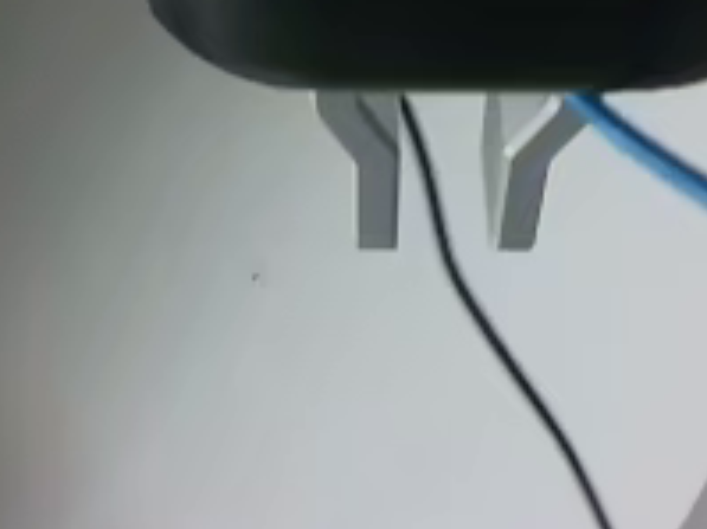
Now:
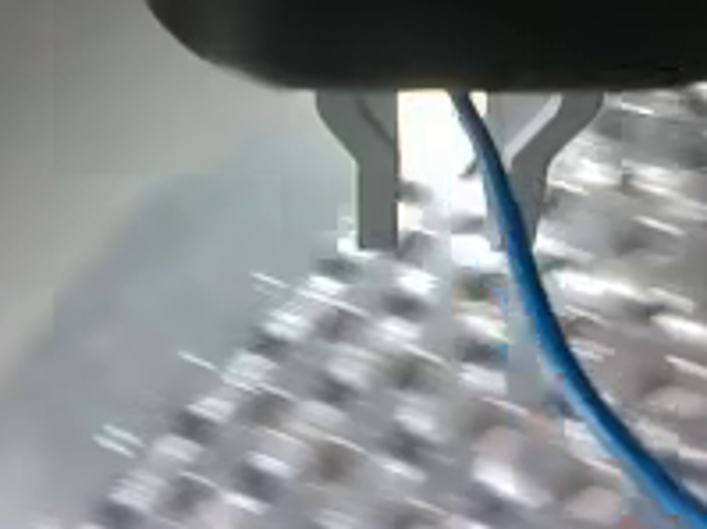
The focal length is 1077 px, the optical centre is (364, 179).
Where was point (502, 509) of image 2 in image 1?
out of view
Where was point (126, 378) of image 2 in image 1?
out of view
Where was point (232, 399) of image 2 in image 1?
out of view
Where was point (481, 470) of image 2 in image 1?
out of view
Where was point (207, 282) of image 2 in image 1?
out of view
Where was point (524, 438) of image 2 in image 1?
out of view
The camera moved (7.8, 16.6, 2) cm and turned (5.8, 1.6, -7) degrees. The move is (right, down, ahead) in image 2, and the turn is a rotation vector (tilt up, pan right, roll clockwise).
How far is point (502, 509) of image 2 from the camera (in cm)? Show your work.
In image 1: out of view, so can't triangulate
Depth ≈ 16.4 cm
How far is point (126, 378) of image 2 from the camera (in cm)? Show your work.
In image 1: out of view, so can't triangulate
Depth ≈ 21.7 cm
